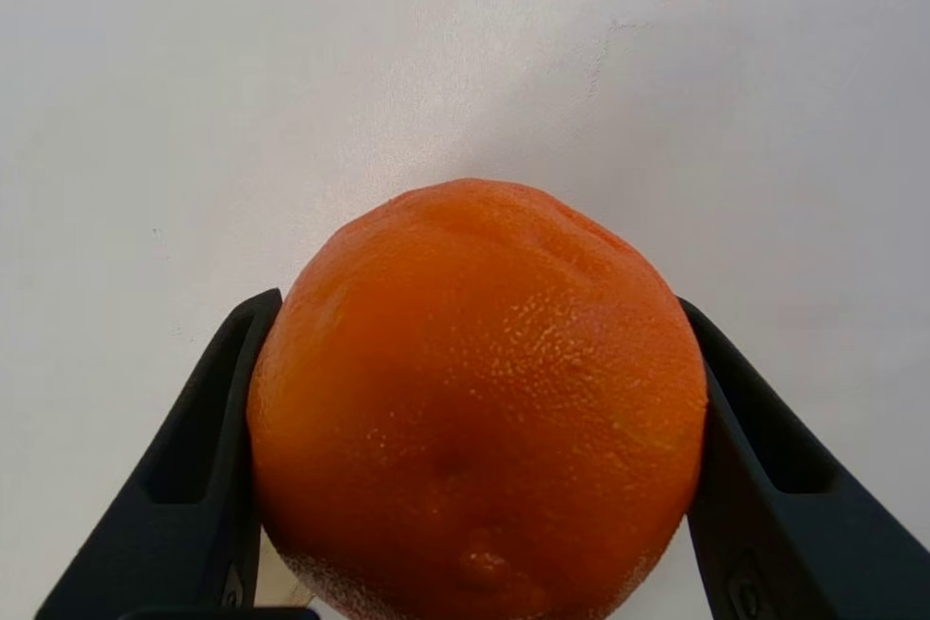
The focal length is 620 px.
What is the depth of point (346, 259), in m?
0.08
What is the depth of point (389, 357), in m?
0.07
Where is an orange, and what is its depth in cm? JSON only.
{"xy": [481, 393], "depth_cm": 7.1}
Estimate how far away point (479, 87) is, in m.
0.14
